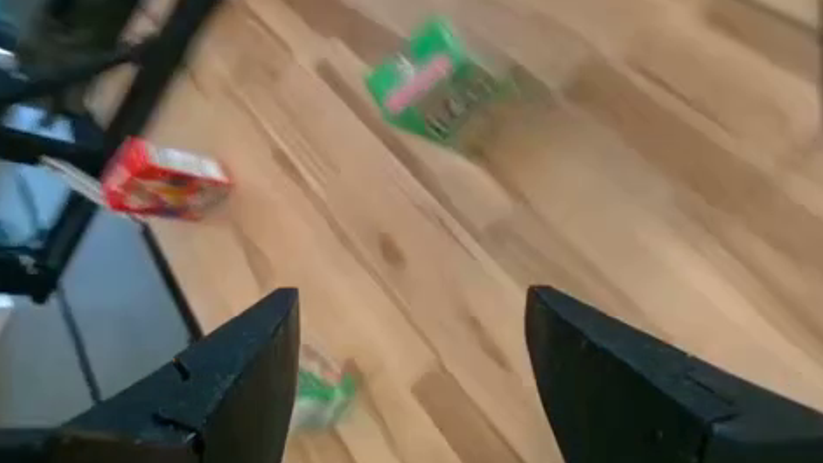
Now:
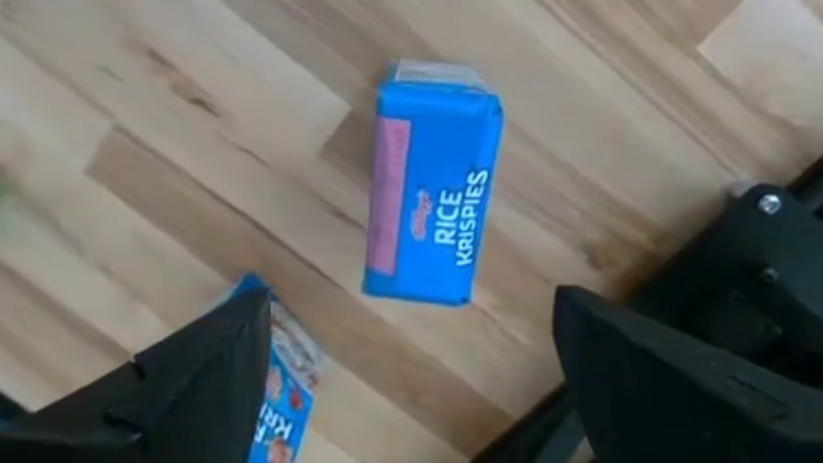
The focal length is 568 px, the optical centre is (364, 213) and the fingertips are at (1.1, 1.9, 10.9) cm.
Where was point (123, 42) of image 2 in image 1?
[456, 311]
